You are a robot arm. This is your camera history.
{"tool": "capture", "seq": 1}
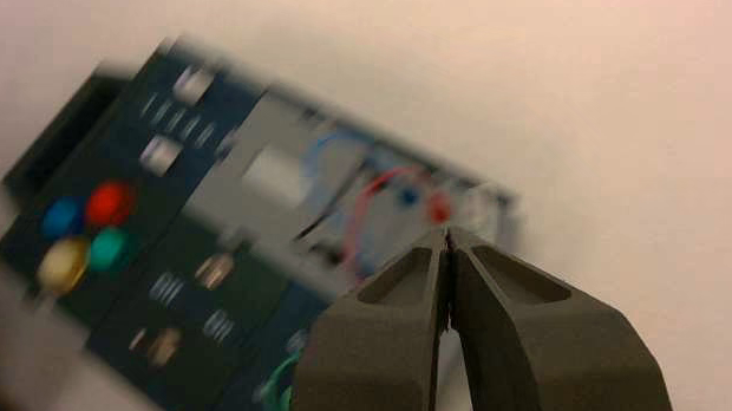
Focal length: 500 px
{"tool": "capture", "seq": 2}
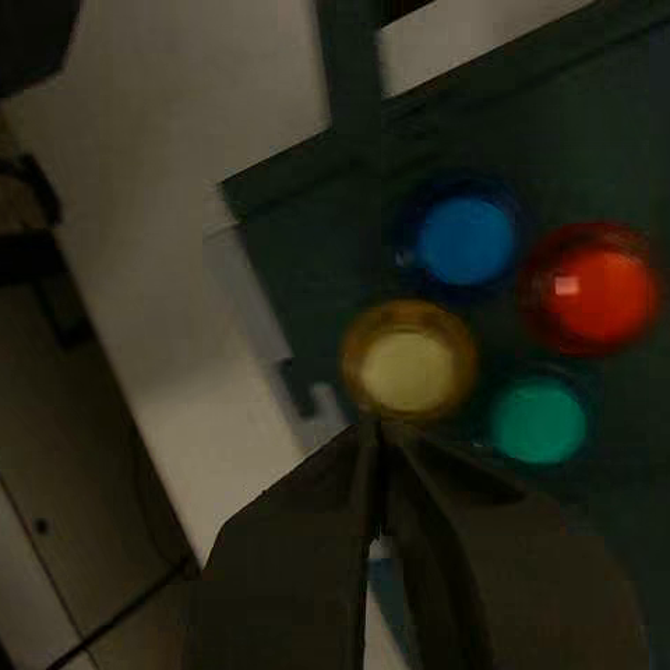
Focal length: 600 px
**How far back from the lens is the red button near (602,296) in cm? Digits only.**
13.4

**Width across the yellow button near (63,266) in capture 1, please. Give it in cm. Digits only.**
3.0

